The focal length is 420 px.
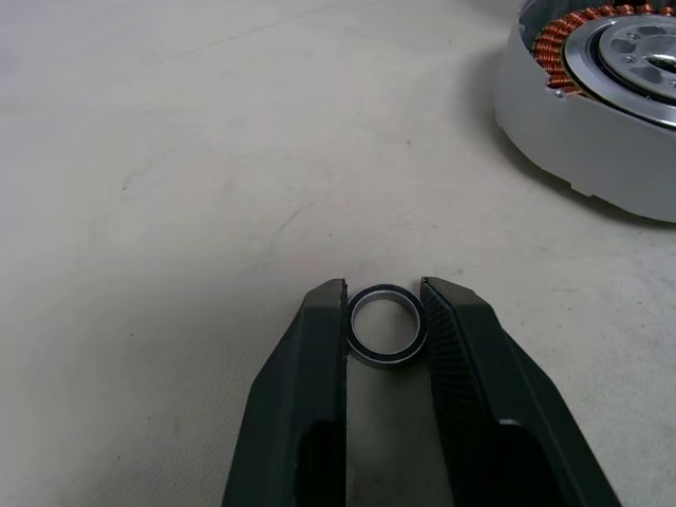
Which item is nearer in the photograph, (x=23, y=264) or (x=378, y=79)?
(x=23, y=264)

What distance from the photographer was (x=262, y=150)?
0.132 metres

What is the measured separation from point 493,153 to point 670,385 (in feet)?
0.245

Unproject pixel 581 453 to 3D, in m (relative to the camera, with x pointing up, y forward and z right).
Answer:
(-0.027, 0.056, 0.033)

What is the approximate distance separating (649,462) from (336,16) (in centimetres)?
18.1

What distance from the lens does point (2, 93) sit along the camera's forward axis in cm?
15.1

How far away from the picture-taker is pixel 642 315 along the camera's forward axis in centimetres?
9.5

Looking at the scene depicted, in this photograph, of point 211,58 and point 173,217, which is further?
point 211,58

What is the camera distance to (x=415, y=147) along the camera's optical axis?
129 mm

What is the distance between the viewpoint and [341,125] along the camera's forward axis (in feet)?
0.448

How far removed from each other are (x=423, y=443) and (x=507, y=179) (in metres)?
0.078

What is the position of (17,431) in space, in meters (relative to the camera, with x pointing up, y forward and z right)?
(-0.037, 0.087, -0.068)

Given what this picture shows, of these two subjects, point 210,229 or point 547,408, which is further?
point 210,229

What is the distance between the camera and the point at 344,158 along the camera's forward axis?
0.128 m

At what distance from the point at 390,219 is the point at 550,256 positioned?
42 millimetres

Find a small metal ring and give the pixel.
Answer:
[387, 324]

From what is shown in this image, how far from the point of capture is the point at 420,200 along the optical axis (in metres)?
0.118

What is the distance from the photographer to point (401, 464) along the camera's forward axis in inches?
3.12
